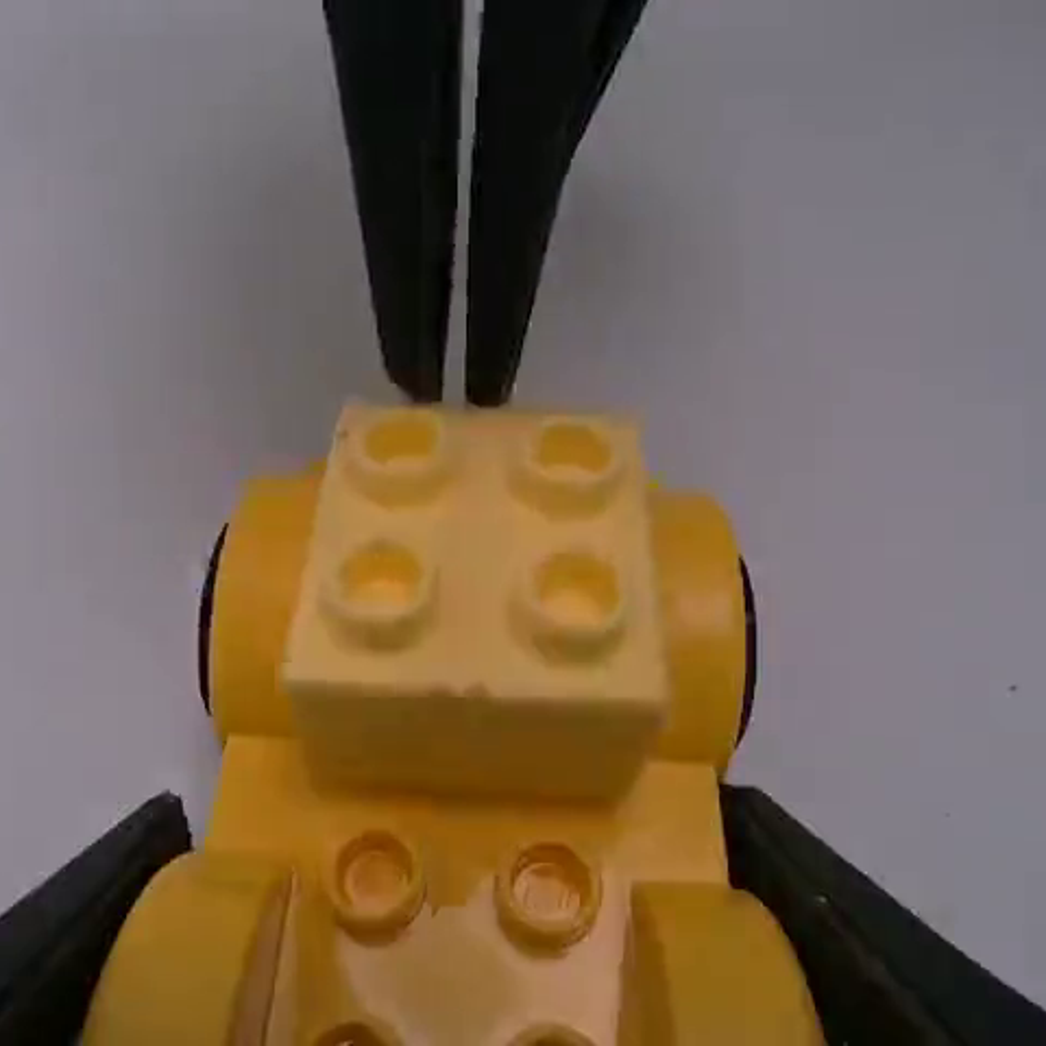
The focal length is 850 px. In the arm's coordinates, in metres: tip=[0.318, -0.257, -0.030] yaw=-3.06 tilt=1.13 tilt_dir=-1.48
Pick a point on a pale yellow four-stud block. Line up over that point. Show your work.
Pale yellow four-stud block: pixel (473, 591)
Spot straight below the gripper: (454, 840)
Offset right in the picture: about 0.002 m
Offset up in the picture: about 0.011 m
Picture right, in the arm's axes = (cos(yaw), sin(yaw)) = (cos(-3.06), sin(-3.06)) = (-0.997, -0.082)
Picture up, in the arm's axes = (-sin(yaw), cos(yaw)) = (0.082, -0.997)
Move = offset right * picture right + offset up * picture up = 0.002 * (-0.997, -0.082) + 0.011 * (0.082, -0.997) = (-0.001, -0.011) m
Goal = tip + move = (0.318, -0.257) + (-0.001, -0.011) = (0.317, -0.268) m
Distance to move = sqrt((-0.001)^2 + (-0.011)^2) = 0.011 m
Lined up before the move (within 0.02 m)? 0.011 < 0.02, so yes
